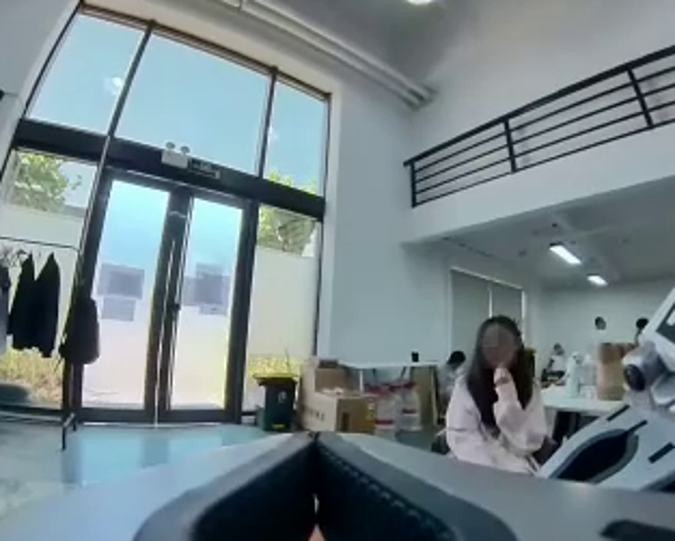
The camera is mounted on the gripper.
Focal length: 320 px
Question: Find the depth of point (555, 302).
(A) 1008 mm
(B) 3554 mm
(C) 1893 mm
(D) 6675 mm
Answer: (D) 6675 mm

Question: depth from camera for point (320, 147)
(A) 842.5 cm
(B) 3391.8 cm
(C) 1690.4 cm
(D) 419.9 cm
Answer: (D) 419.9 cm

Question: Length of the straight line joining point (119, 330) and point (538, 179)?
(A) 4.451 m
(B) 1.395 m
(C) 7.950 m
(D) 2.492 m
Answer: (A) 4.451 m

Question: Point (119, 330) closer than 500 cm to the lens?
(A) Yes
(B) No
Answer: (A) Yes

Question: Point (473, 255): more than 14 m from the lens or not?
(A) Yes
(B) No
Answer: (B) No

